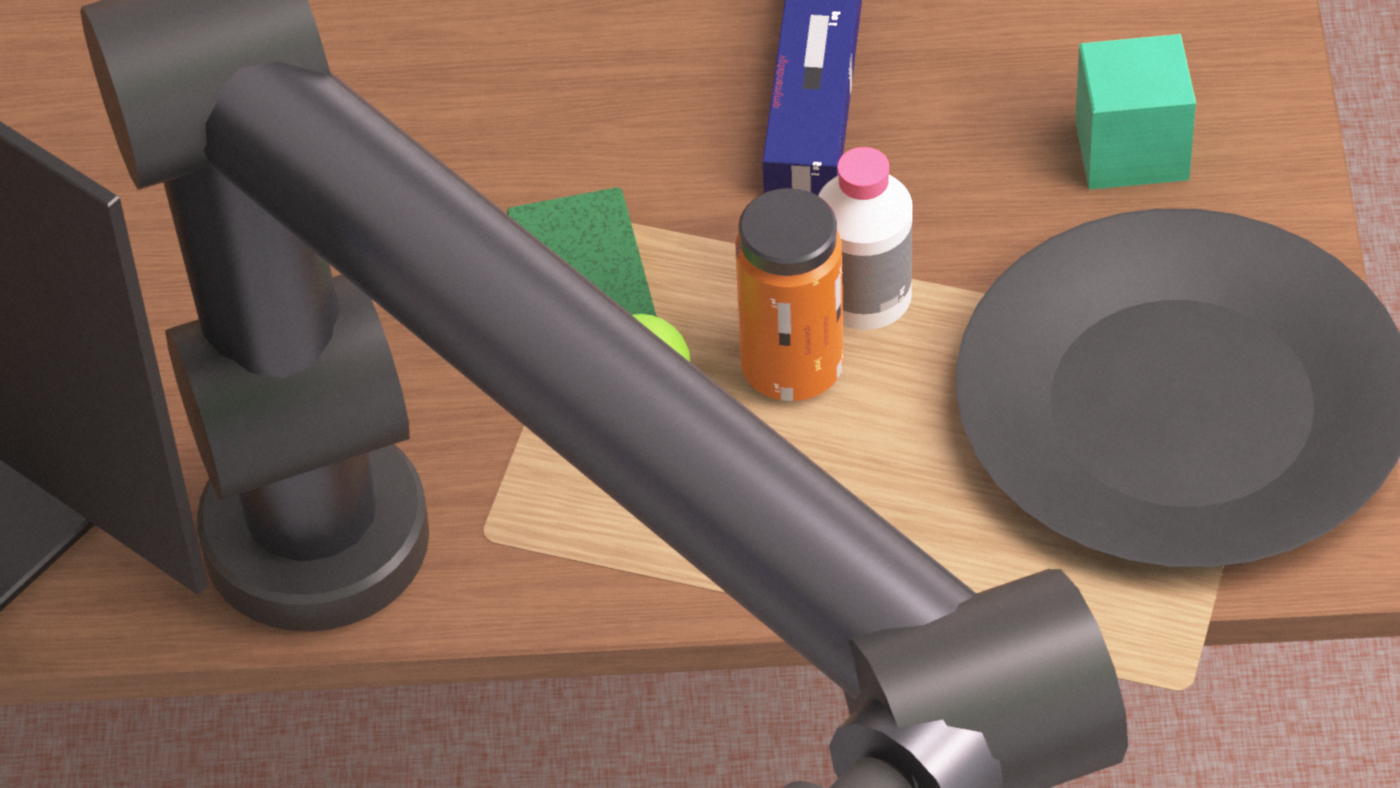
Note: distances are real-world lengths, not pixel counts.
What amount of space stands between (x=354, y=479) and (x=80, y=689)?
207 mm

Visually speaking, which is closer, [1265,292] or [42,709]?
[1265,292]

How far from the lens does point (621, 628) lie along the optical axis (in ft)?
7.83

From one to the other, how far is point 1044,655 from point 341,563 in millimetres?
547

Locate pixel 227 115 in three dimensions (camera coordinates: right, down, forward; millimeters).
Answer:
(-244, -144, 2144)

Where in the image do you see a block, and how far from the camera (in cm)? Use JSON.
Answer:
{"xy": [1135, 111], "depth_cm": 252.1}

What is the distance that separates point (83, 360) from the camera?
7.060ft

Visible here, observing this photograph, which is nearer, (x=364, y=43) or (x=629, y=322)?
(x=629, y=322)

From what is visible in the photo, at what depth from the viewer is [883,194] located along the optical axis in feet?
8.02

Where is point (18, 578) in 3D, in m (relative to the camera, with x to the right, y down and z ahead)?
(-0.396, 0.107, 2.412)

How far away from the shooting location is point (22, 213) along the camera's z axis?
2.08 metres

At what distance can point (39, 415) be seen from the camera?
2.24 metres

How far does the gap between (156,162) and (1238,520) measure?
67.2 centimetres

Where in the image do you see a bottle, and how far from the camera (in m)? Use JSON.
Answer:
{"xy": [872, 239], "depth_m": 2.449}

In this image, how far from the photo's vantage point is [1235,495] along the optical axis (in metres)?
2.42

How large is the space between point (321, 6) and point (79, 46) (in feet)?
0.52

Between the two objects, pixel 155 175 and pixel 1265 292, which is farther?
pixel 1265 292

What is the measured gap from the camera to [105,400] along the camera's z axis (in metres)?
2.17

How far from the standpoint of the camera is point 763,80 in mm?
2643
